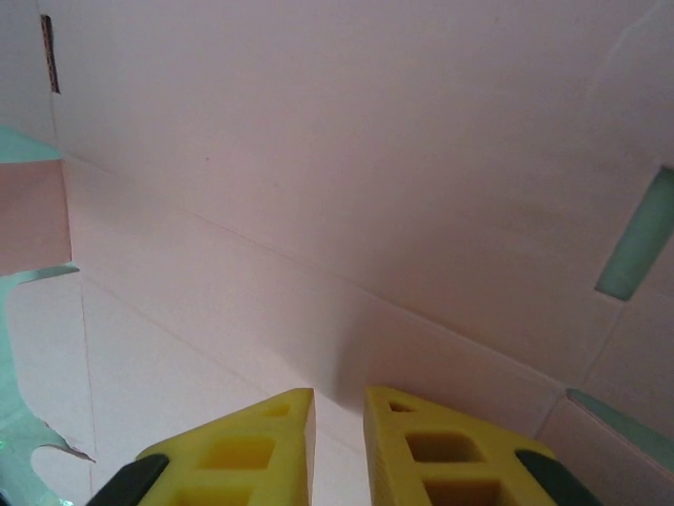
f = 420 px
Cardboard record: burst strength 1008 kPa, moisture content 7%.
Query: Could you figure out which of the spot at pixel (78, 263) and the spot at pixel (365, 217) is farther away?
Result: The spot at pixel (78, 263).
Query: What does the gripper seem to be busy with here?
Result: Handling or folding a cardboard box
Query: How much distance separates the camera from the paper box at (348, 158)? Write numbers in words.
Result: Eight centimetres.
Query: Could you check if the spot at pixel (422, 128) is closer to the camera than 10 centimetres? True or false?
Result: True.
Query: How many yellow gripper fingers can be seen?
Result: Two fingers
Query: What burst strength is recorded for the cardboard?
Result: The cardboard's recorded burst strength is 1008 kPa.
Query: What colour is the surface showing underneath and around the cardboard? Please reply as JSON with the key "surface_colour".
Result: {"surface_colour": "green"}
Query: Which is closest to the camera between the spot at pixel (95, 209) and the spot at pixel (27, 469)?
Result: The spot at pixel (95, 209).
